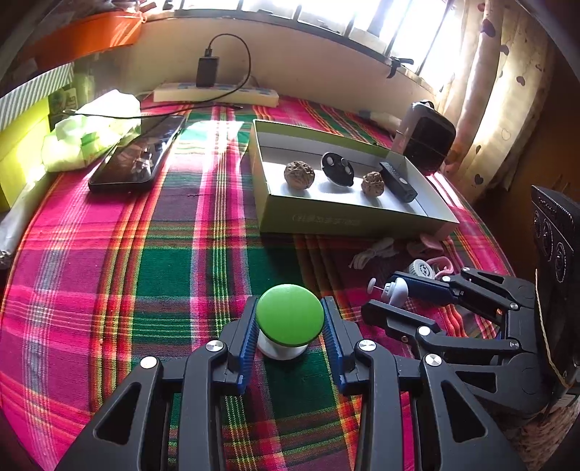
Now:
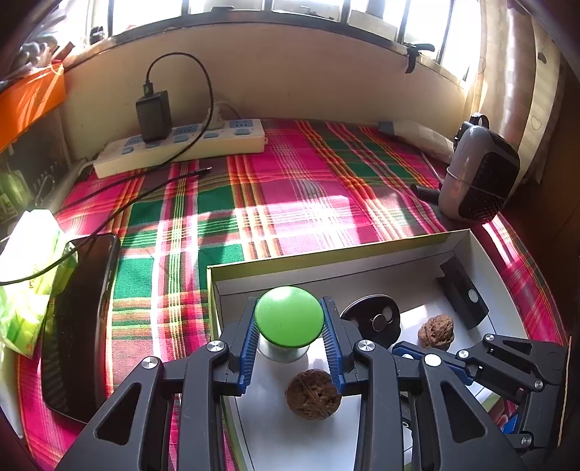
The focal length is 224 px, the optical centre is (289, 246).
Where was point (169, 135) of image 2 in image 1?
[213, 86]
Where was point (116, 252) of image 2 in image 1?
[183, 124]
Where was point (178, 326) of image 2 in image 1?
[224, 152]
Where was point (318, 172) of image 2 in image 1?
[310, 122]
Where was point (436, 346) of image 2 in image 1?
[373, 183]
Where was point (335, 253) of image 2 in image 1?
[315, 133]
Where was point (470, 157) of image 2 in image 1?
[410, 120]
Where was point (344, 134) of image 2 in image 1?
[332, 113]
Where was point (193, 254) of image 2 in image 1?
[234, 133]
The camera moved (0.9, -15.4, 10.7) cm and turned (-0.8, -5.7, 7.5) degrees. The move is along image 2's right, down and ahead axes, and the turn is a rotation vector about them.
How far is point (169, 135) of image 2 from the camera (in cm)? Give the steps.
Match in image 1: (213, 86)
Lens distortion: too large to triangulate
Depth by eye ≈ 25.3 cm
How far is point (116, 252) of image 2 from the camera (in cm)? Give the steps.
Match in image 1: (183, 124)
Lens distortion: too large to triangulate
Depth by eye ≈ 14.8 cm
